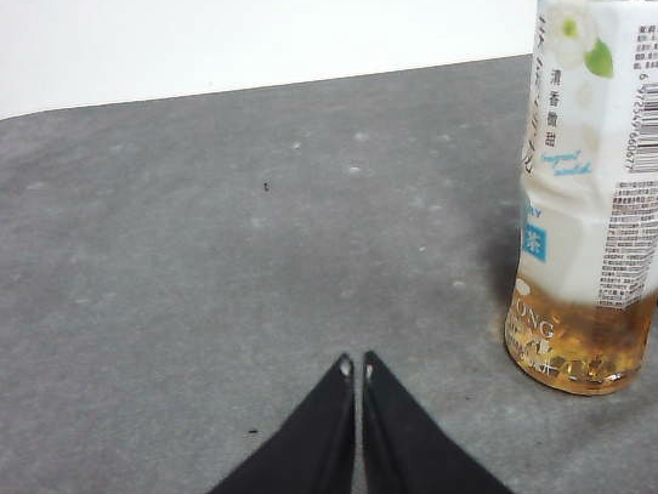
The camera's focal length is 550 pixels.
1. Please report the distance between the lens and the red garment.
I don't see the red garment anywhere in the frame.
2. Check which of the yellow bottle and the spot at 191,129 is farther from the camera.
I think the spot at 191,129.
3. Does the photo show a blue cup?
no
4. Looking at this photo, what's the depth of the spot at 489,20?
Around 0.644 m.
